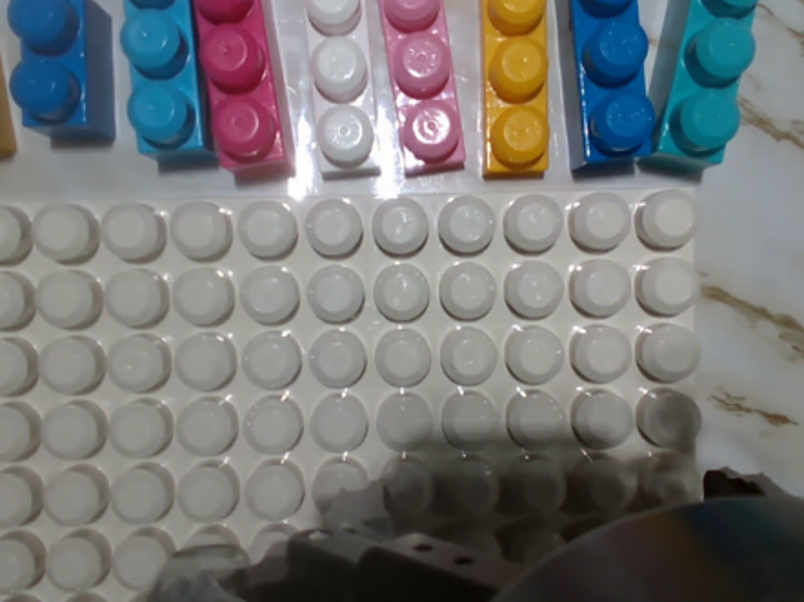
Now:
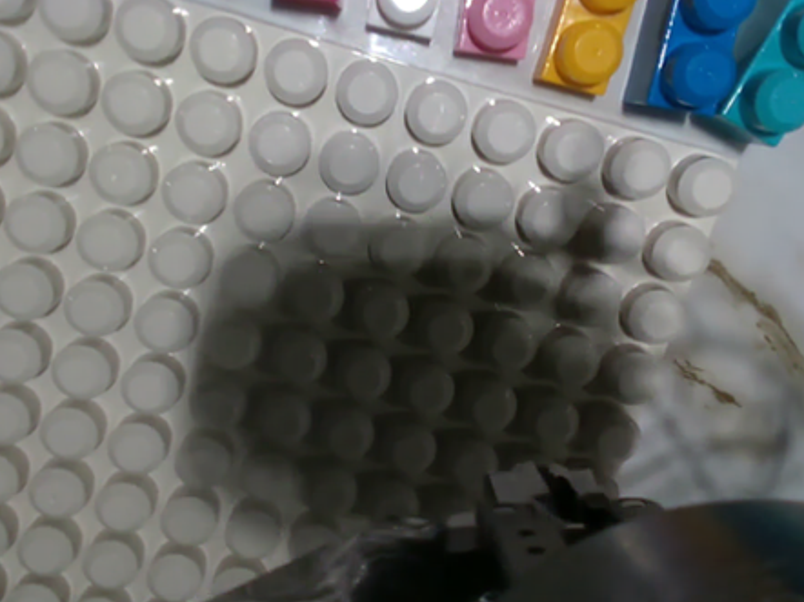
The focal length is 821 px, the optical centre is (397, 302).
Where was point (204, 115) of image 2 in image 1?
[196, 289]
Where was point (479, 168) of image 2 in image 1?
[457, 263]
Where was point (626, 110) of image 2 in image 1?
[576, 176]
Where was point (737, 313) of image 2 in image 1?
[756, 332]
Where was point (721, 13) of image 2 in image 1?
[619, 62]
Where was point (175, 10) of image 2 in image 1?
[154, 212]
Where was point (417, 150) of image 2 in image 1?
[396, 264]
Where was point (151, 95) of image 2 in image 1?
[148, 288]
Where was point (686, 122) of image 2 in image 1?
[636, 171]
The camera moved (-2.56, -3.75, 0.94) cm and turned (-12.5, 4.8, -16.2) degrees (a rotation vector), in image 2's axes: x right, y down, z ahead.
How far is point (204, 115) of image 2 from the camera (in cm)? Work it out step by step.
Same point in image 1: (196, 289)
Lens distortion: small
With the camera's turn undone = (196, 289) rotated by (12.5, -4.8, 16.2) degrees = (152, 36)
Parallax in y = 36 - 115 = -79 px
Pixels from centre = 36 - 302 = -266 px
Depth = (focal length · move down - pixels from centre · move ahead) / parallax = (821 · (-3.75) - (-266) · 0.94) / (-79) = (-3078.75 - (-250.04)) / (-79) = -2828.71 / (-79) = 35.8 cm
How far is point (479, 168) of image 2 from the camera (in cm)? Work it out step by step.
Same point in image 1: (457, 263)
Lens distortion: small
With the camera's turn undone = (457, 263) rotated by (12.5, -4.8, 16.2) degrees = (424, 91)
Parallax in y = 91 - 168 = -77 px
Pixels from centre = 91 - 302 = -211 px
Depth = (focal length · move down - pixels from centre · move ahead) / parallax = (821 · (-3.75) - (-211) · 0.94) / (-77) = (-3078.75 - (-198.34)) / (-77) = -2880.41 / (-77) = 37.4 cm
